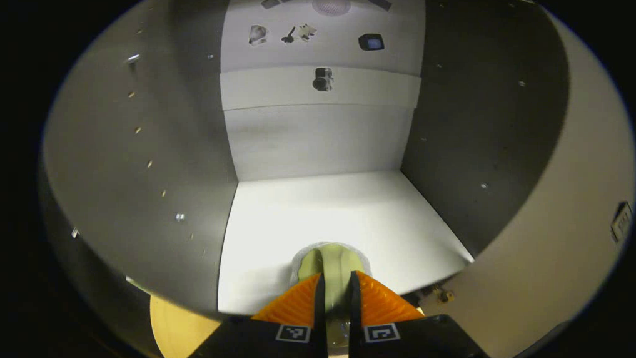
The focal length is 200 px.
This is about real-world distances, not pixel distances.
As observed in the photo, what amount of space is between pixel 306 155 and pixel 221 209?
0.630 feet

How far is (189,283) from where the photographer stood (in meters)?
0.136

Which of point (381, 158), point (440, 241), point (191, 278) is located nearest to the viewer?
point (191, 278)

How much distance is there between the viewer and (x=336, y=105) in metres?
0.323

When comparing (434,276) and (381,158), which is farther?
(381,158)

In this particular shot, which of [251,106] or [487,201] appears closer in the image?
[487,201]

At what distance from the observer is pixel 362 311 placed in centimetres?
7.5

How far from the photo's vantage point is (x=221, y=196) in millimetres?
280

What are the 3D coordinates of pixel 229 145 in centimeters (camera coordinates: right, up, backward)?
(-16.6, 7.0, -34.3)

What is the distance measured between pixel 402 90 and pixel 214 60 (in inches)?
12.93

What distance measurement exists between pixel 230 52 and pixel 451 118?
37.7 cm

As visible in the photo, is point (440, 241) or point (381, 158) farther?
point (381, 158)

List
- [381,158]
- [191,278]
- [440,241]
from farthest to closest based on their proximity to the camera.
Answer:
1. [381,158]
2. [440,241]
3. [191,278]

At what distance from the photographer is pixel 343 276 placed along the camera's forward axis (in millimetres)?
123

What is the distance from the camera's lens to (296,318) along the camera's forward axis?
7.1 cm

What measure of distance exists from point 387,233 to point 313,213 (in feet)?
0.379

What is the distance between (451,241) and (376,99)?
0.979 feet

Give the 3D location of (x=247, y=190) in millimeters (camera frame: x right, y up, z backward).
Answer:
(-131, -24, -354)

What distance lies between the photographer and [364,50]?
0.271 meters

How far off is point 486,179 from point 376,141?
0.228m

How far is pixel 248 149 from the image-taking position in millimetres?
355

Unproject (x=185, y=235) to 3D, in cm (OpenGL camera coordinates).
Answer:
(-13.2, -6.1, -15.8)

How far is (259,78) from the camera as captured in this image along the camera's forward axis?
0.918 feet
